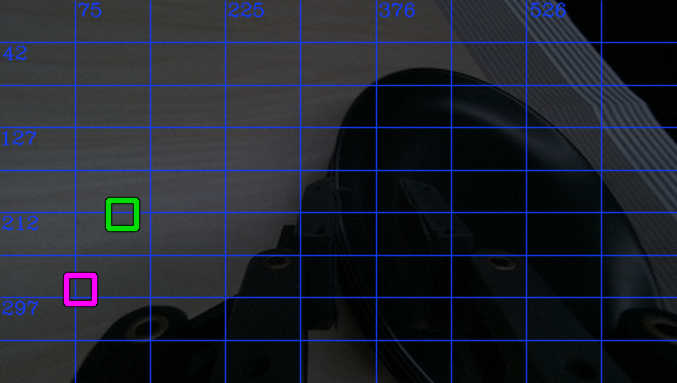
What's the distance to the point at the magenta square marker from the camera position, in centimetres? 14 cm.
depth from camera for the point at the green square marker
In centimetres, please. 16 cm.
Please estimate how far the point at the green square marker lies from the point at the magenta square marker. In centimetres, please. 4 cm.
